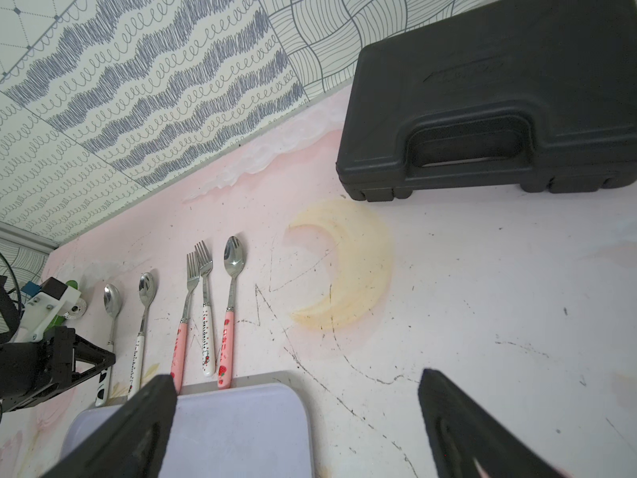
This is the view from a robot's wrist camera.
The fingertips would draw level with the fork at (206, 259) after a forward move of 11.4 in.
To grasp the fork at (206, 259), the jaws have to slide left.
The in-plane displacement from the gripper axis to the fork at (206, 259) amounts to 5.5 in to the left and 5.1 in down.
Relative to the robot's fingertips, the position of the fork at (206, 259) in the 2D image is higher.
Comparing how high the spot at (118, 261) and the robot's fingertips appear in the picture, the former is higher.
